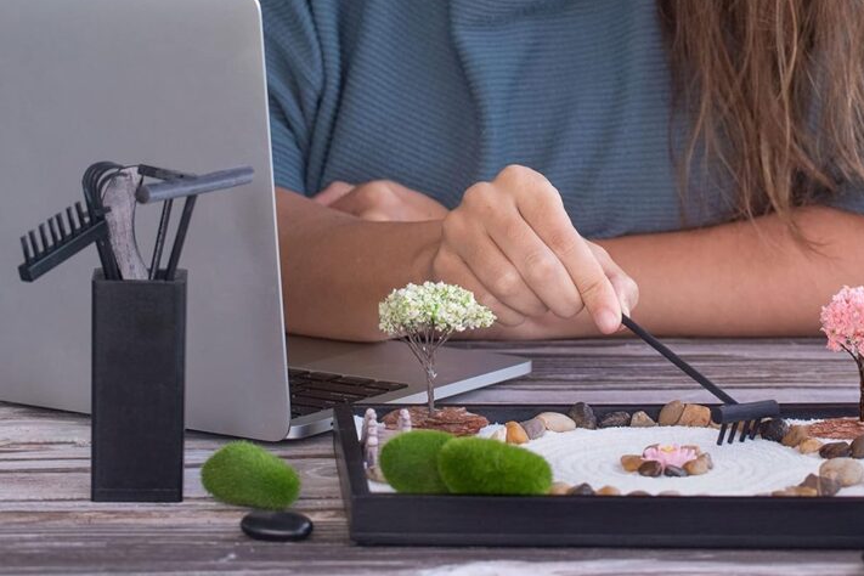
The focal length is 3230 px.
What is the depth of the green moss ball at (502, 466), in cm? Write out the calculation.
Endpoints: (437, 466), (551, 468)
True size ≈ 4.6 cm
Size in pixels = sqrt((551 - 437)^2 + (468 - 466)^2) = 114 px
Distance from the camera = focal length * true size / size in pixels = 3230 * 4.6 / 114 = 130.3 cm
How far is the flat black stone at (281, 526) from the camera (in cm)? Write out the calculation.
Endpoints: (239, 526), (313, 526)
True size ≈ 3.0 cm
Size in pixels = 313 - 239 = 74 px
Distance from the camera = focal length * true size / size in pixels = 3230 * 3.0 / 74 = 130.9 cm
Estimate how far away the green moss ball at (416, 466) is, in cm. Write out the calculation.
Endpoints: (384, 480), (453, 437)
True size ≈ 3.3 cm
Size in pixels = sqrt((453 - 384)^2 + (480 - 437)^2) = 81 px
Distance from the camera = focal length * true size / size in pixels = 3230 * 3.3 / 81 = 131.6 cm
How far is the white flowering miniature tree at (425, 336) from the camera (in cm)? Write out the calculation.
Endpoints: (495, 315), (429, 410)
True size ≈ 5.1 cm
Size in pixels = sqrt((495 - 429)^2 + (410 - 315)^2) = 116 px
Distance from the camera = focal length * true size / size in pixels = 3230 * 5.1 / 116 = 142.0 cm
